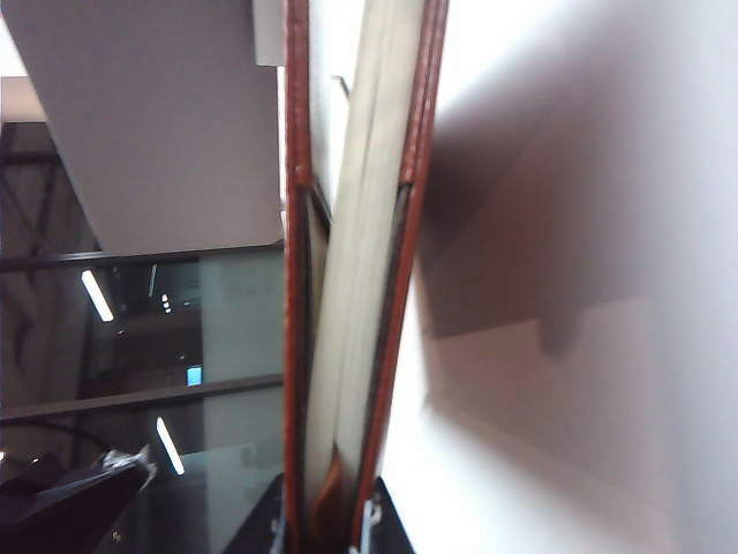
The surface at x=39, y=184 sits deeper in the scene than the surface at x=123, y=397, by 69 centimetres.
The direct distance between the surface at x=39, y=184 and the surface at x=36, y=434 works out to 191 centimetres.
The distance of the surface at x=123, y=397 from the surface at x=2, y=79 is about 209 centimetres.
The estimated depth of the surface at x=36, y=434 from the camera is 325 centimetres.
Of the surface at x=2, y=79 and the surface at x=156, y=142, the one sitting further away is the surface at x=2, y=79.
Comparing the surface at x=569, y=255 and the surface at x=29, y=176, the more distant object is the surface at x=29, y=176.
The distance from the surface at x=156, y=142 to the surface at x=569, y=255 is 79 centimetres.
